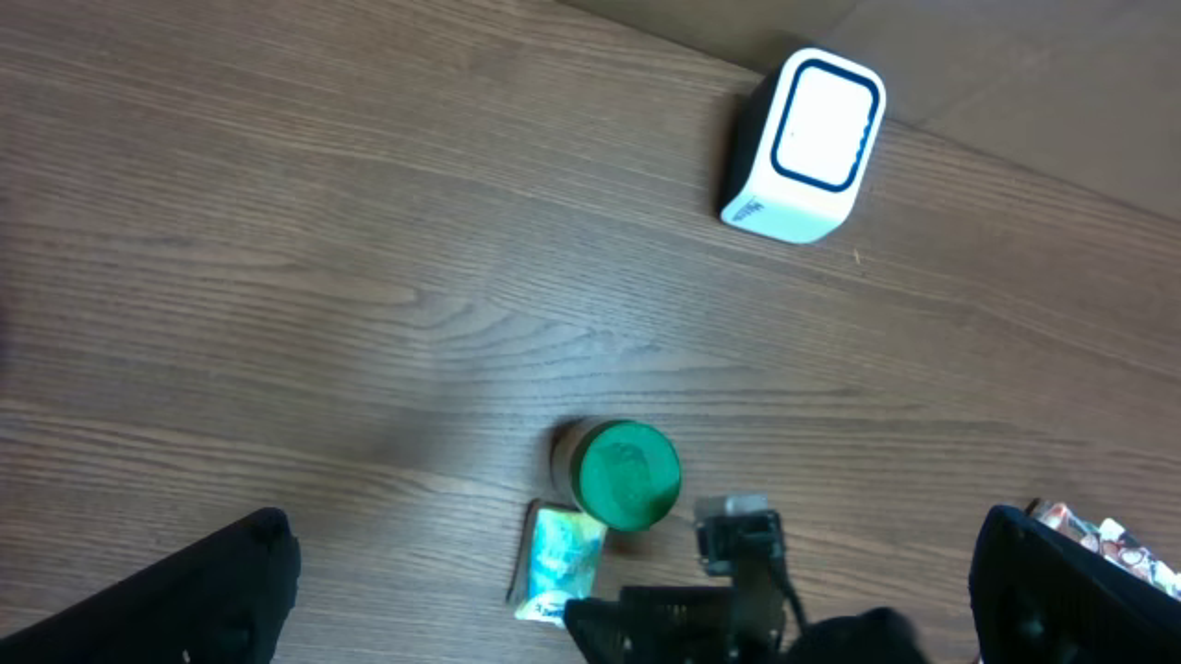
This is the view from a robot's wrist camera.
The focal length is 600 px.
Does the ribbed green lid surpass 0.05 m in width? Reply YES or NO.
YES

